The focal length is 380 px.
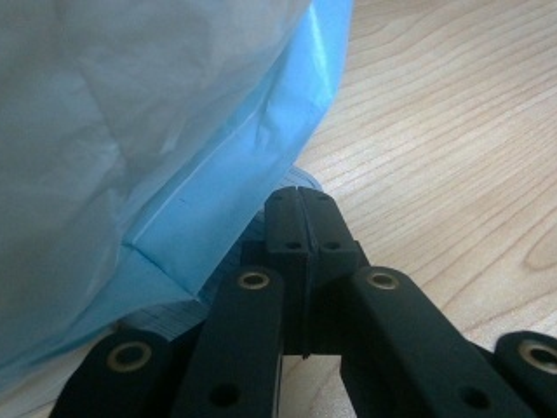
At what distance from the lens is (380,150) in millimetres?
154

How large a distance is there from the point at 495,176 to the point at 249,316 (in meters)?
0.129

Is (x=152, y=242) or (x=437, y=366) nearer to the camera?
(x=437, y=366)

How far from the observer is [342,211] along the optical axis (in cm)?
13.7

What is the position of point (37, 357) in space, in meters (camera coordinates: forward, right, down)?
(0.087, -0.058, 0.036)

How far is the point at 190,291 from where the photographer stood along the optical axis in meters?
0.093

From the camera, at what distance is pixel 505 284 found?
12.7cm

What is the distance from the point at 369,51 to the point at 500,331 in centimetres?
13.8

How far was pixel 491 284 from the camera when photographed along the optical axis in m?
0.126

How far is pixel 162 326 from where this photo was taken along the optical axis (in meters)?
0.092

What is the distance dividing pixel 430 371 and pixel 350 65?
159mm

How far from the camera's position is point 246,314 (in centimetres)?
6.3

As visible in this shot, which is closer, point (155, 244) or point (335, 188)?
point (155, 244)

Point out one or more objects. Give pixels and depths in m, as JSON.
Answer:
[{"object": "pale blue bag", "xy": [223, 175], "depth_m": 0.112}]

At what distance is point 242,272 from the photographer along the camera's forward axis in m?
0.075

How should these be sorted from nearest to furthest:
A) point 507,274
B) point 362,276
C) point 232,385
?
point 232,385
point 362,276
point 507,274

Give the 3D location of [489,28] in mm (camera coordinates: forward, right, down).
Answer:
(206, 113, -96)

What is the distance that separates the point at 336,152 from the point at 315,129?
14 millimetres
